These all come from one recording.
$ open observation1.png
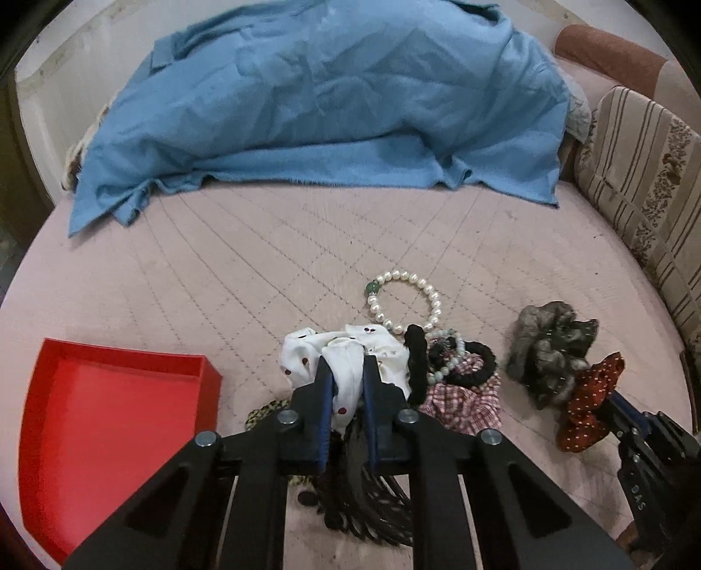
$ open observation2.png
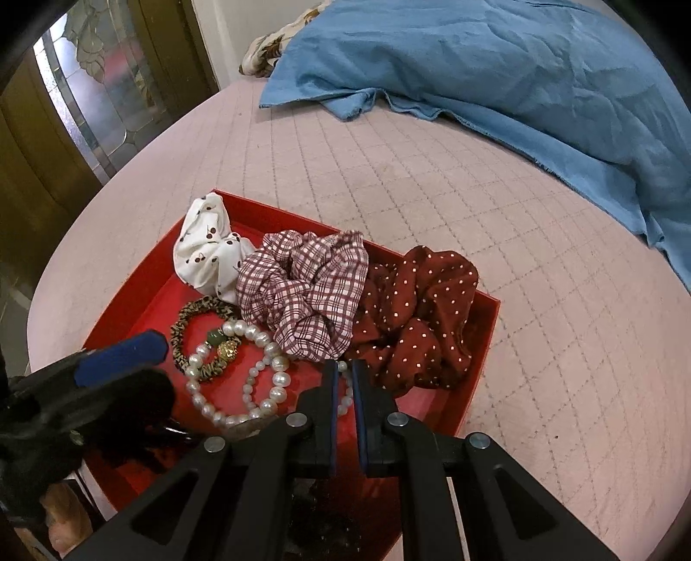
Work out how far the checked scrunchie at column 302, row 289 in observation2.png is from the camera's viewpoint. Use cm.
13.3
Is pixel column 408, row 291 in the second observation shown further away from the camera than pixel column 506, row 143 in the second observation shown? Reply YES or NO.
NO.
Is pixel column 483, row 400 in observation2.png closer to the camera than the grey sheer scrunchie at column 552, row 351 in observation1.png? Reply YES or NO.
YES.
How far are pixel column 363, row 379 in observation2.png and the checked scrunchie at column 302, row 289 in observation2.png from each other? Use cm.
5.5
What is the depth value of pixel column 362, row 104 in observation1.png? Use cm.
31.9
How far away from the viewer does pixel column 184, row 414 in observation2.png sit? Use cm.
13.7
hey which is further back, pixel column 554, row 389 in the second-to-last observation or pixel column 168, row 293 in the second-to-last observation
pixel column 168, row 293 in the second-to-last observation
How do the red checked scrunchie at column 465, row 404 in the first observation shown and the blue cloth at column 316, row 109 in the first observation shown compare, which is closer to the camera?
red checked scrunchie
